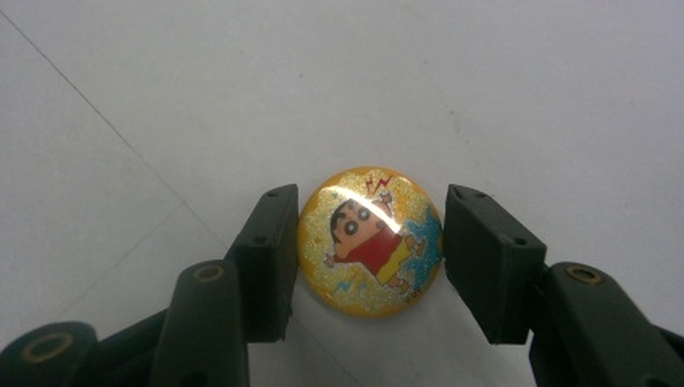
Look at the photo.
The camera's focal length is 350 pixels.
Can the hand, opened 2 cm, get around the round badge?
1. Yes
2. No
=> 2
